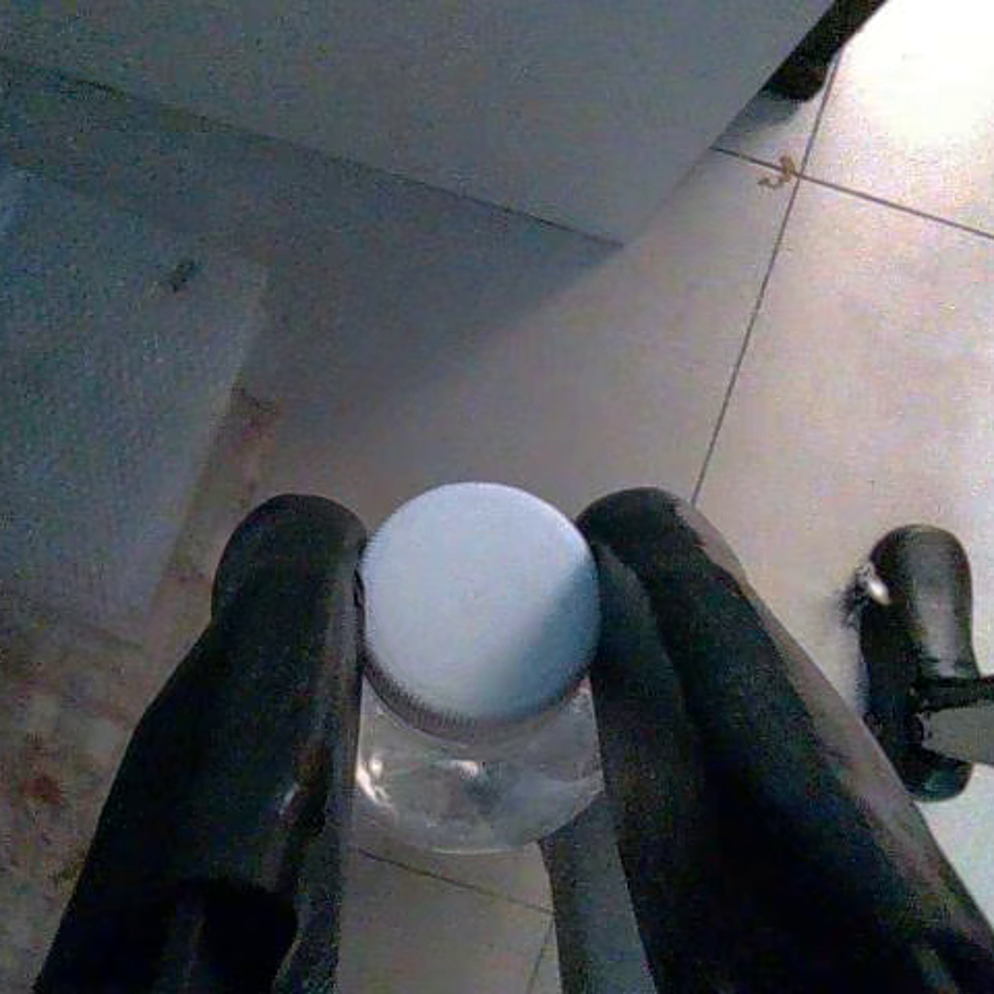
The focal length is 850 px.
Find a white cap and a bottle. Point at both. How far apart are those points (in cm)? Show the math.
White cap: at (479, 578), depth ≈ 8.9 cm
Bottle: at (446, 549), depth ≈ 9.0 cm
Gap across the image ≈ 0.5 cm
Depth gap = 9.0 − 8.9 = 0.1 cm
Total distance = √(gap across the image² + depth gap²) = √(0.5² + 0.1²) = 0.5 cm
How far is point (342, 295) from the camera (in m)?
0.62
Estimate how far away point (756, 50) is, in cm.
33.9
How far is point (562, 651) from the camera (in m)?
0.09
